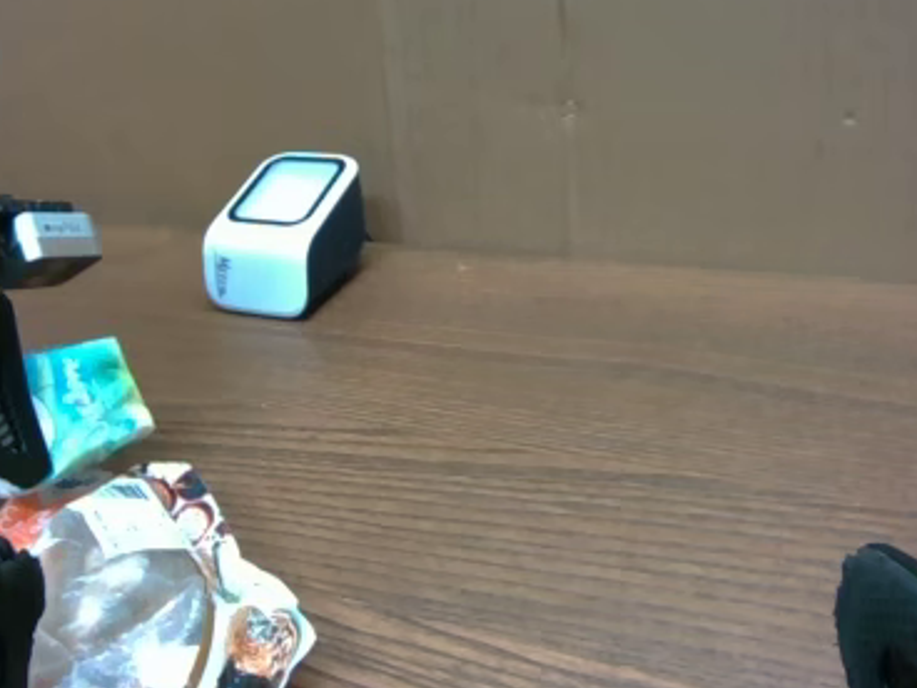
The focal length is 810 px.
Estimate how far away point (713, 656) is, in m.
0.303
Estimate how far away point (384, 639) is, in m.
0.321
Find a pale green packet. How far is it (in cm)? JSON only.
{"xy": [93, 412], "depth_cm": 35.4}
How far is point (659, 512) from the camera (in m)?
0.377
